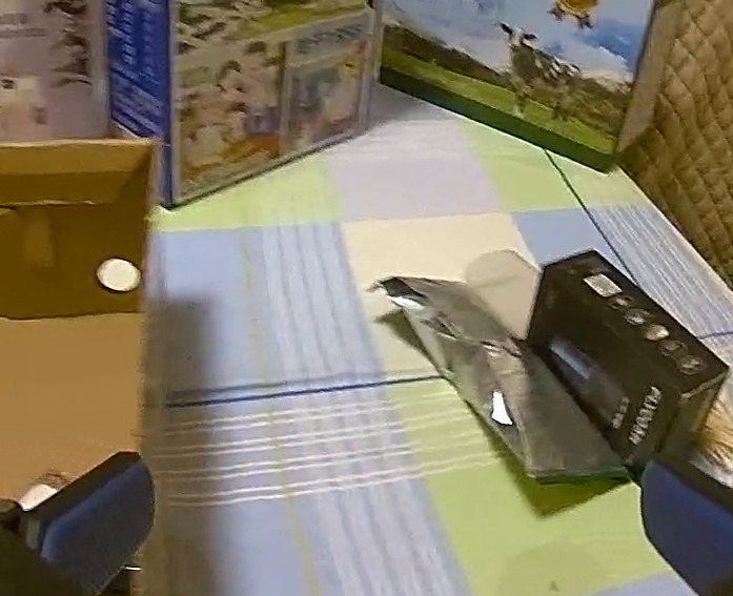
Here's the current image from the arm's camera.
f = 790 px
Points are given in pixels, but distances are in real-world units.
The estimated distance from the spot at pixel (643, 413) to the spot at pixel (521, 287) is 0.16 m.
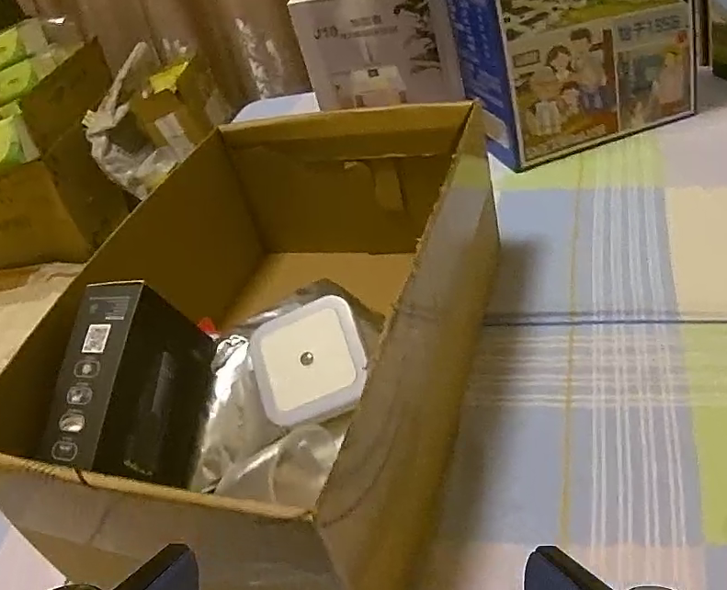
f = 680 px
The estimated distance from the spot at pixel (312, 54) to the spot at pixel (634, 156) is 0.32 m.
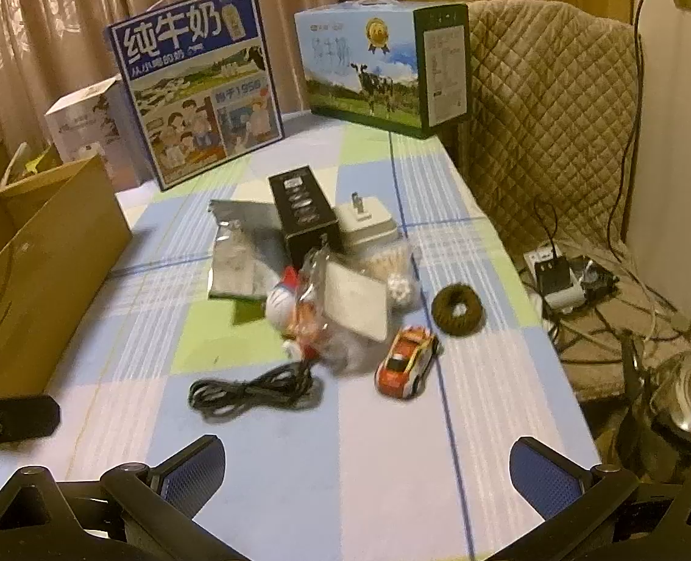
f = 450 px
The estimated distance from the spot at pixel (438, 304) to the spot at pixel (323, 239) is 0.11 m.
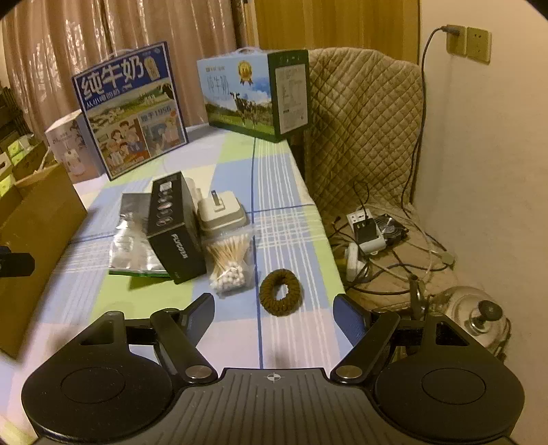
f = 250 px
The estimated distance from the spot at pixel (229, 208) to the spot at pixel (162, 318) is 0.26 m.
